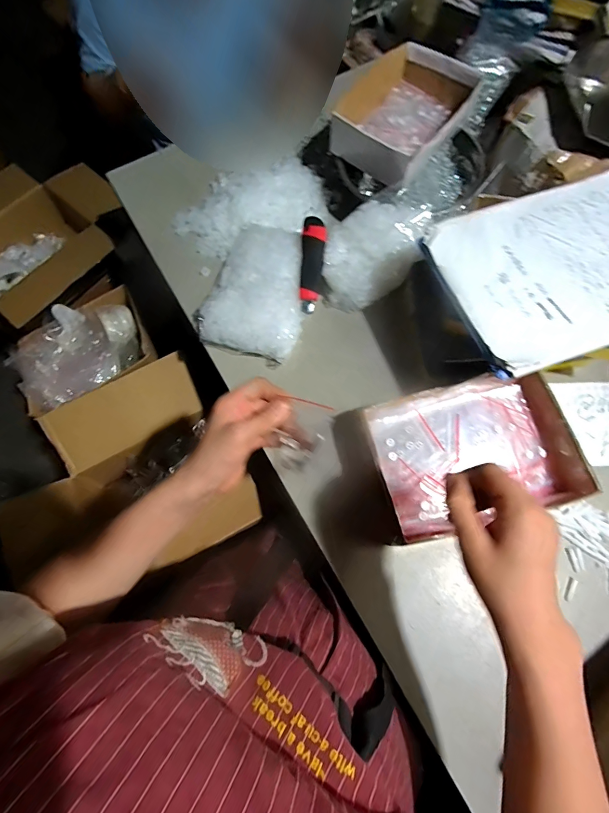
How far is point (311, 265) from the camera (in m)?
0.579
